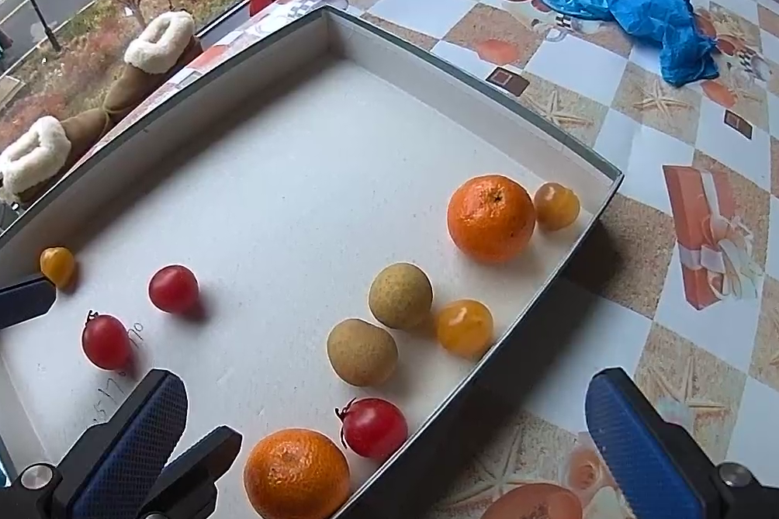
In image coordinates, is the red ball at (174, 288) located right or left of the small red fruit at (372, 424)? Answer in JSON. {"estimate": "left"}
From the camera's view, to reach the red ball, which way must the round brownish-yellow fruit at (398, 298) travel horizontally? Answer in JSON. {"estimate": "left"}
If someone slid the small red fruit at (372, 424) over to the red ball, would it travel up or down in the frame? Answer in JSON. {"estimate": "up"}
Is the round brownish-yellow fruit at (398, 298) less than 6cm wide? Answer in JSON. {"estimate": true}
